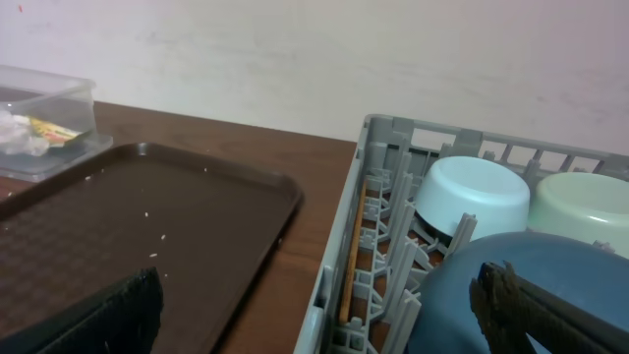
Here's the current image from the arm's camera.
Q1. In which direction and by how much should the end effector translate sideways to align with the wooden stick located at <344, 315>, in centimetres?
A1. Right 2.6 centimetres

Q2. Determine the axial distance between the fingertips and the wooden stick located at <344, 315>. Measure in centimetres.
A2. 11.5 centimetres

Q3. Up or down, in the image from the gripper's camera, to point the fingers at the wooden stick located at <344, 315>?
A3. Down

